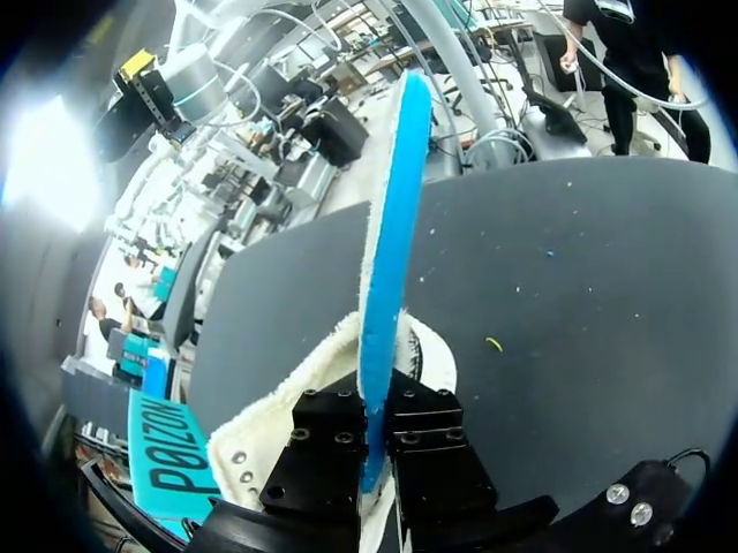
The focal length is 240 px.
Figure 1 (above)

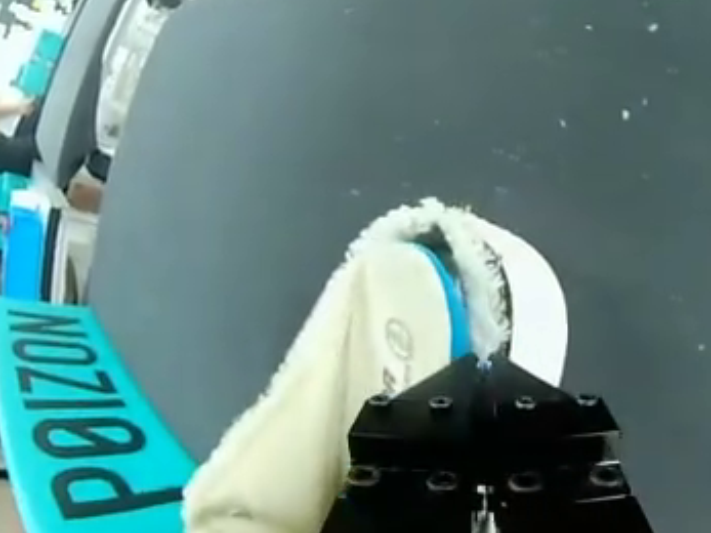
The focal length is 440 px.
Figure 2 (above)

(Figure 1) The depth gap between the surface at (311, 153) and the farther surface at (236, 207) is 0.92 m.
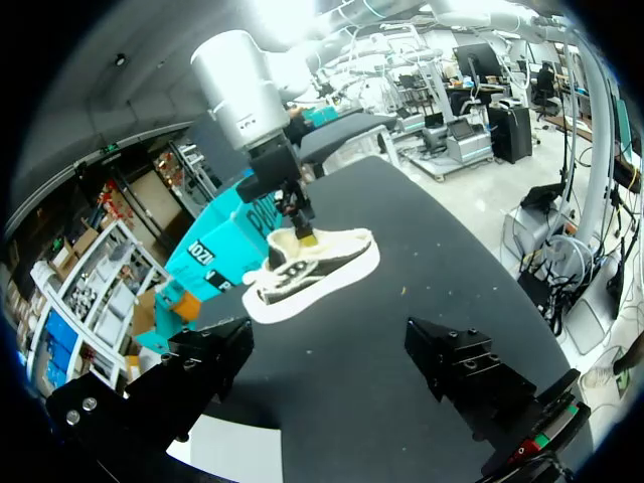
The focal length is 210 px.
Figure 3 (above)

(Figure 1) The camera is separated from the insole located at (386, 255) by 0.07 m.
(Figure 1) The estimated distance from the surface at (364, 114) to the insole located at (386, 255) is 3.17 m.
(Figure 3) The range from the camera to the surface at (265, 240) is 0.51 m.
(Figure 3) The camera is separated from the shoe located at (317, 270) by 0.33 m.
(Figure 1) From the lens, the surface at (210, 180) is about 2.62 m away.
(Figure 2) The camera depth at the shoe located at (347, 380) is 0.14 m.
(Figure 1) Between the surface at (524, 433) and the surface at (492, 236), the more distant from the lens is the surface at (492, 236).
